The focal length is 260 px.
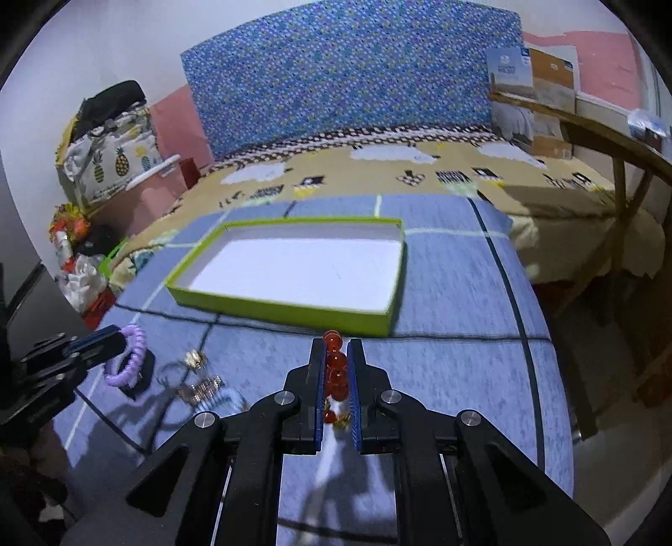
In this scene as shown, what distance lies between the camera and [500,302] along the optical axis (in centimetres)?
21.6

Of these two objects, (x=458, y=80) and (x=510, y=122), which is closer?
(x=510, y=122)

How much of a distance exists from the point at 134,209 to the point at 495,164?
4.878 ft

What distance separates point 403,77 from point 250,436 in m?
1.482

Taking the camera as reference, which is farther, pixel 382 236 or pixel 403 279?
pixel 382 236

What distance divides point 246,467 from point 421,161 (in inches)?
36.17

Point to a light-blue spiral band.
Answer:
(231, 396)

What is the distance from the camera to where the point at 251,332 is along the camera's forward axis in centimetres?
24.5

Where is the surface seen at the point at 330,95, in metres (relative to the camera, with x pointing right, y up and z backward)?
(-0.017, 0.983, -1.103)

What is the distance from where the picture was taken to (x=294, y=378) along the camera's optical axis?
0.086 meters

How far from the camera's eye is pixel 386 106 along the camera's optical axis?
111.5 cm

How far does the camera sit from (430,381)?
0.177 m

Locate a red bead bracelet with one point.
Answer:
(336,369)

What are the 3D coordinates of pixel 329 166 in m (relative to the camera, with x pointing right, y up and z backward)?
(-0.016, 0.412, -0.857)

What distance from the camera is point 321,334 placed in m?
0.231

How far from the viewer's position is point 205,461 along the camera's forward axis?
0.149 ft

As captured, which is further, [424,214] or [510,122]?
[510,122]

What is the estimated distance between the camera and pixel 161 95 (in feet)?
3.443

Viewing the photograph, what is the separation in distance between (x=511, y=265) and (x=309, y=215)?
0.309 meters
